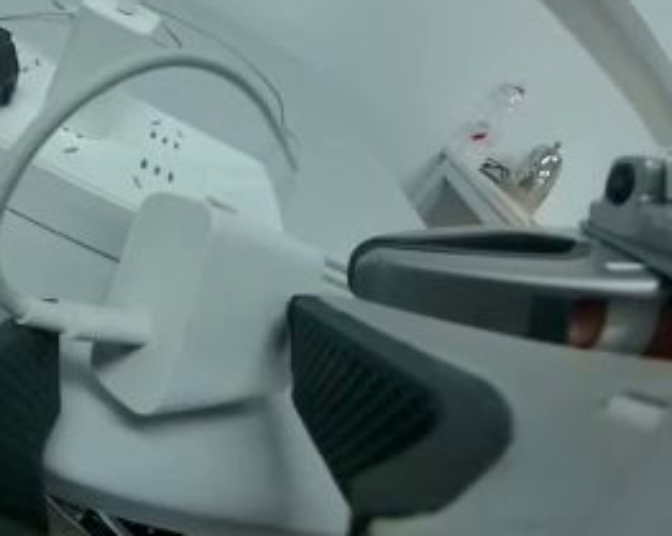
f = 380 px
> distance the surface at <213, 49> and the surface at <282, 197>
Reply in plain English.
The actual distance between the surface at <213, 49> and the surface at <282, 197> is close to 351 mm.
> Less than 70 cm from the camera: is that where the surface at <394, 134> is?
no
